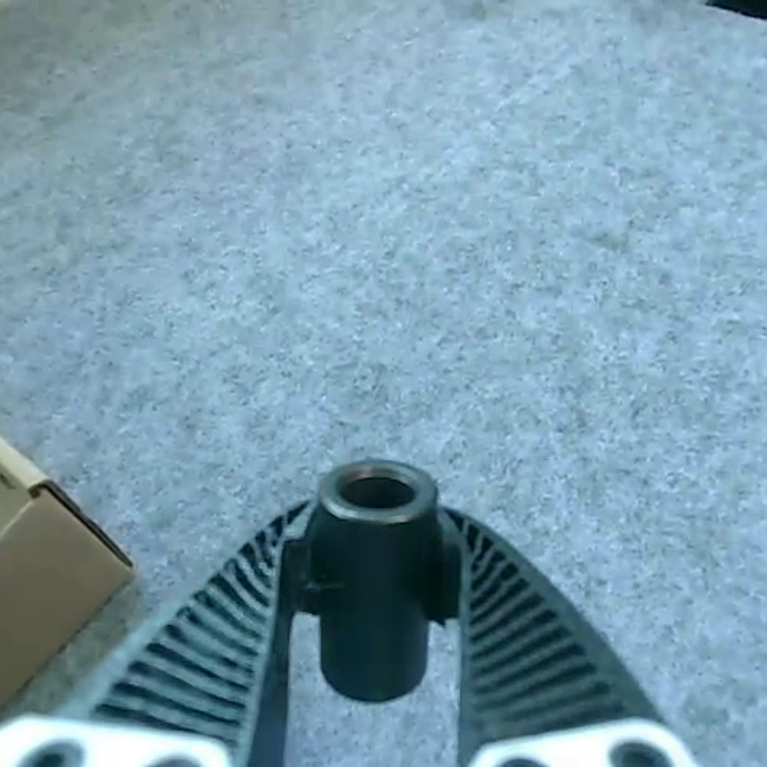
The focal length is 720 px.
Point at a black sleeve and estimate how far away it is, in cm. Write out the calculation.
Pixel: (369, 574)
Edges: (380, 460), (380, 702)
Size in pixels = 702 - 460 = 242 px
Actual size ~ 4.1 cm
Depth = focal length * actual size / size in pixels = 720 * 4.1 / 242 = 12.2 cm
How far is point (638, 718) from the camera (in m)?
0.079
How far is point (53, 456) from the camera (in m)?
0.226
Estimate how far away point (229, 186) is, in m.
0.298
